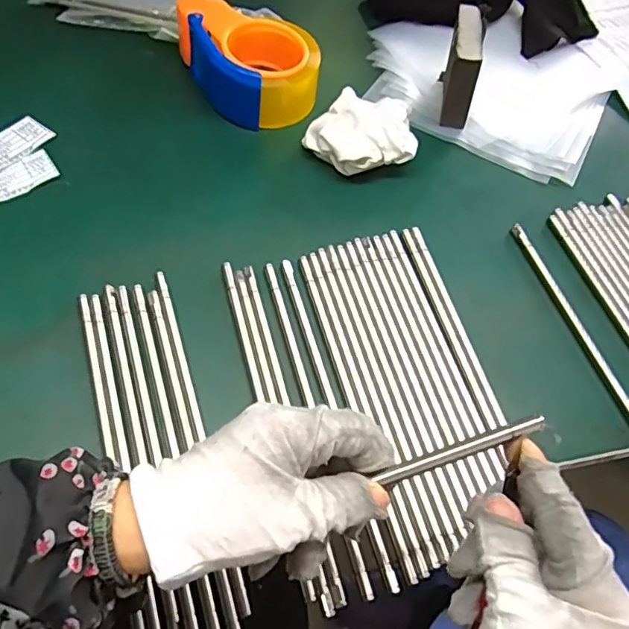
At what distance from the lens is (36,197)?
46.3 centimetres

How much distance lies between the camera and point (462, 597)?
267mm

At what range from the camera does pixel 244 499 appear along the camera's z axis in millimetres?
225

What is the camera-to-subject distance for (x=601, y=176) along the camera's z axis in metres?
0.517

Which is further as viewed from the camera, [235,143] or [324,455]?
[235,143]

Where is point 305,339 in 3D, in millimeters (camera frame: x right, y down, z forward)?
(-6, 18, 412)

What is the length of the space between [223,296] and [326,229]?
10.4 centimetres

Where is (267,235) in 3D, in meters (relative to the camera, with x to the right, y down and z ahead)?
(-0.038, -0.064, 0.454)

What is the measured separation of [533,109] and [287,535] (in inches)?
19.53

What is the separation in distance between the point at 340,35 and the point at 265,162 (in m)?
0.577

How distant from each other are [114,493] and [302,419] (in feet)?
0.274

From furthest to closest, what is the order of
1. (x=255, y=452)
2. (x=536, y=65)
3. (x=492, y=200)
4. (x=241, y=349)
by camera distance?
(x=536, y=65) → (x=492, y=200) → (x=241, y=349) → (x=255, y=452)

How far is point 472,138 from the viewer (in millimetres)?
530

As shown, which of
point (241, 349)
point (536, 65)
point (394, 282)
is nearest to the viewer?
point (241, 349)

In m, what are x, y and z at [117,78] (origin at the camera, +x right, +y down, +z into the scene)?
(-0.192, -0.230, 0.543)

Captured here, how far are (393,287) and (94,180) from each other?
0.265 meters

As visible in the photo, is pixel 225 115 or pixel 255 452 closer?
pixel 255 452

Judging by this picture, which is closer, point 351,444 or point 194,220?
point 351,444

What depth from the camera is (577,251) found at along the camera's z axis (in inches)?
18.56

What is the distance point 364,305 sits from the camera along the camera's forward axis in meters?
0.429

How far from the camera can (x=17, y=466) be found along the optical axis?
0.242 m

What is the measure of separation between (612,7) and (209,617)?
746mm

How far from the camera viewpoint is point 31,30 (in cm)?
57.4
